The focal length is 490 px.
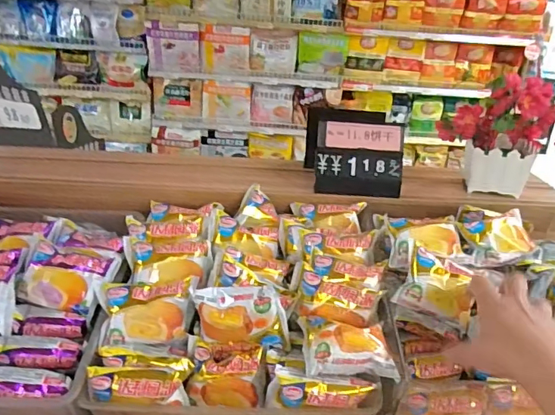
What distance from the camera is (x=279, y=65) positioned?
2.851m

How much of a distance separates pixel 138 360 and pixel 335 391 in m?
0.197

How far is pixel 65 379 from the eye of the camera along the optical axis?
0.457 m

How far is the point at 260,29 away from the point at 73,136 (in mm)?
1852

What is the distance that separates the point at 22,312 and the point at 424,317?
43.9 centimetres

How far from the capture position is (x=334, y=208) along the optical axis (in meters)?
0.659

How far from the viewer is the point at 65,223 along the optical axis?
0.608 meters

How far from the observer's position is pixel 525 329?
387 millimetres

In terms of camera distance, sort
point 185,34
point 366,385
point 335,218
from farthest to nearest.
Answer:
point 185,34 > point 335,218 > point 366,385

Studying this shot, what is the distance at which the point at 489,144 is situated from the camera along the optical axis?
69.1 centimetres

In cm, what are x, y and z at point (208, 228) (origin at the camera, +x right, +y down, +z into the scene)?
(-8.5, 2.7, 61.4)

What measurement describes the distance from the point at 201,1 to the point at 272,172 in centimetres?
230.4

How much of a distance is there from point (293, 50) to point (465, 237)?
95.59 inches

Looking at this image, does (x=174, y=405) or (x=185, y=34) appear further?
(x=185, y=34)

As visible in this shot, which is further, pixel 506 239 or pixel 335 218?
pixel 335 218

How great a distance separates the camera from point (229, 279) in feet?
1.702

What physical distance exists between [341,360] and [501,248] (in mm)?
255

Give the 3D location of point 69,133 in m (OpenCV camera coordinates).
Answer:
(-0.477, -0.169, 1.165)

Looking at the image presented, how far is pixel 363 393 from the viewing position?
0.461 m

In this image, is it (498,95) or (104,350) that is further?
(498,95)

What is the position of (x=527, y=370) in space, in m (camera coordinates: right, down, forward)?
(0.194, 0.127, 0.361)

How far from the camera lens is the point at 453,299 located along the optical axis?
517 millimetres

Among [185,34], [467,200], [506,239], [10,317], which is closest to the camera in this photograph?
[10,317]
